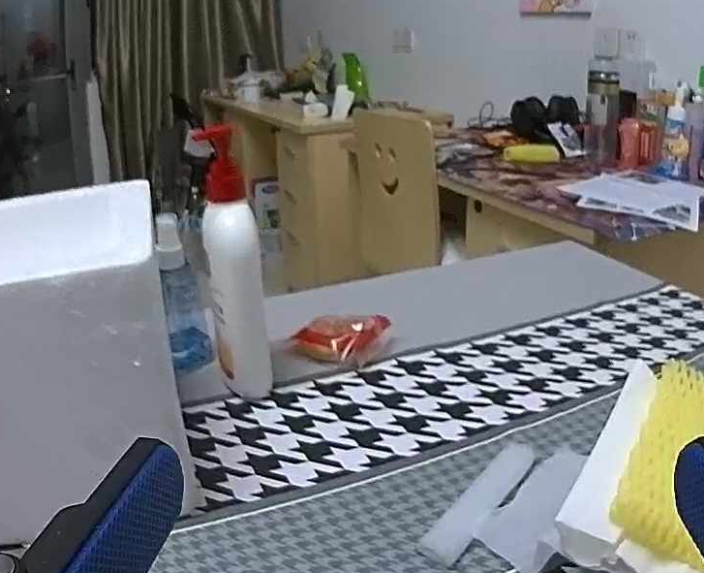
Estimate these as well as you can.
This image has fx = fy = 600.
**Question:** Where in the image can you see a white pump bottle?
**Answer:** column 233, row 288

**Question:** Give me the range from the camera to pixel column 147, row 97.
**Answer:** 347.6 cm

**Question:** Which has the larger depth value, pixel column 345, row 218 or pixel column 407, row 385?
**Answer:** pixel column 345, row 218

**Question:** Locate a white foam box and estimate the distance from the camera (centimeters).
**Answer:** column 26, row 360, 25.9 cm

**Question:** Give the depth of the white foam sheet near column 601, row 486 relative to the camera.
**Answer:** 23.2 cm

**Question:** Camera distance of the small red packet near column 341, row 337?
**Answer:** 49.0 cm

